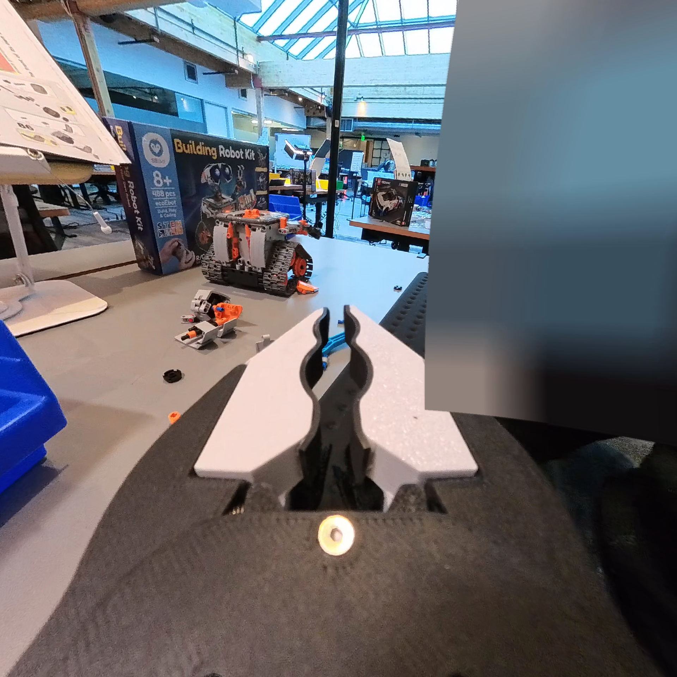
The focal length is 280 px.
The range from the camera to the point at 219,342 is 34.1 centimeters.
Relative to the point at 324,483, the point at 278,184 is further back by 270.8 centimeters.
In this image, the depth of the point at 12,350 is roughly 16.4 centimeters.
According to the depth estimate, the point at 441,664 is 3.7 centimeters from the camera.
